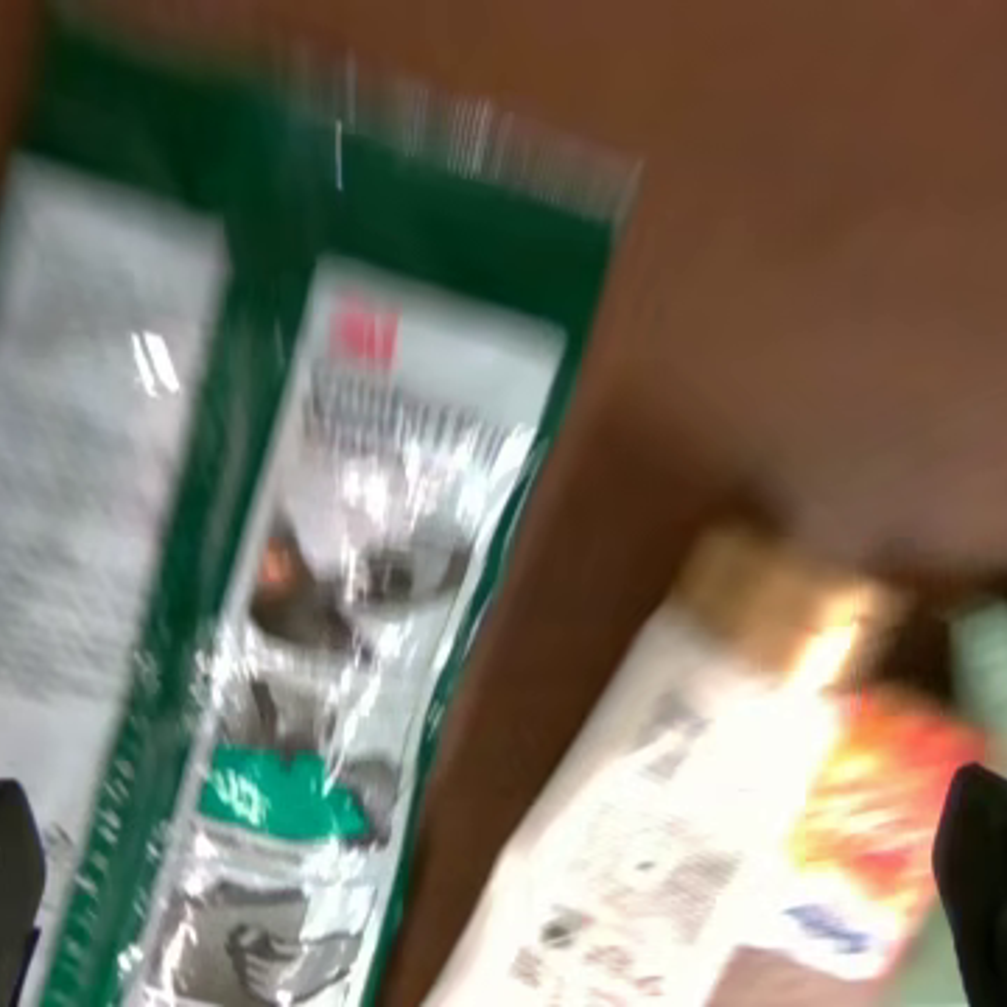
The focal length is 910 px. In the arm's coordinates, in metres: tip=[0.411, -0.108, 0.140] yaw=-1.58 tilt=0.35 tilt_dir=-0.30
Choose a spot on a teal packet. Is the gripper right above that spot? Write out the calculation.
Teal packet: pixel (303, 241)
Spot straight below the gripper: (434, 575)
Gap right in the picture ≈ -0.032 m
Gap up in the picture ≈ 0.081 m
Picture right, in the arm's axes = (cos(yaw), sin(yaw)) = (cos(-1.58), sin(-1.58)) = (-0.009, -1.000)
Picture up, in the arm's axes = (-sin(yaw), cos(yaw)) = (1.000, -0.009)
Move = gap right × picture right + gap up × picture up = -0.032 × (-0.009, -1.000) + 0.081 × (1.000, -0.009) = (0.081, 0.031) m
Goal = tip + move = (0.411, -0.108) + (0.081, 0.031) = (0.492, -0.077) m
Distance to move = √(0.081² + 0.031²) = 0.087 m
Lined up (within 0.02 m)? 0.087 ≥ 0.02, so no
